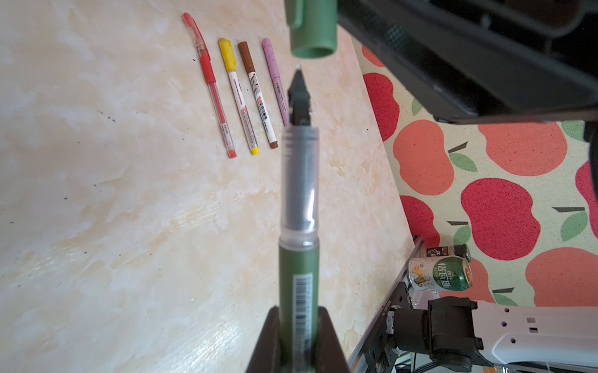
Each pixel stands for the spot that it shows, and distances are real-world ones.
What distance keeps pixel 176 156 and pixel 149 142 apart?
2.7 cm

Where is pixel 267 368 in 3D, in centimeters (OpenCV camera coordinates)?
(-0.8, 4.3, 6.9)

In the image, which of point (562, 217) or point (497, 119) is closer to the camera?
point (497, 119)

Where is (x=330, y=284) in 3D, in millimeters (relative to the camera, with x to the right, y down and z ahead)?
(45, 132, 388)

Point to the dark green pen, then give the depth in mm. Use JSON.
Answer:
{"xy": [298, 192], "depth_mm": 68}

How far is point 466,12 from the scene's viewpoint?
6.2 centimetres

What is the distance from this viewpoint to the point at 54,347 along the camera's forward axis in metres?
0.168

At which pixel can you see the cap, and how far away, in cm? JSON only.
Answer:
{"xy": [312, 23], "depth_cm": 6.4}

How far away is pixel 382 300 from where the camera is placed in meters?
0.496

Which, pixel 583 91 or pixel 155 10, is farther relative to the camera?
pixel 155 10

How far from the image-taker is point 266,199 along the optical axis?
0.328 m

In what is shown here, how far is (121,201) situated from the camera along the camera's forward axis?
209 millimetres

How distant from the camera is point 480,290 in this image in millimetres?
678

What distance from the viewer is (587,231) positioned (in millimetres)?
538

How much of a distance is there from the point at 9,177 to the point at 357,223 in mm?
439

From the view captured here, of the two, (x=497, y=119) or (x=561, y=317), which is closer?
(x=497, y=119)

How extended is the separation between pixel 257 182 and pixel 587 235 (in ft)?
2.219

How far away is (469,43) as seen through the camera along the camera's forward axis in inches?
2.48

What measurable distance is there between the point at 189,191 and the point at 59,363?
5.44 inches
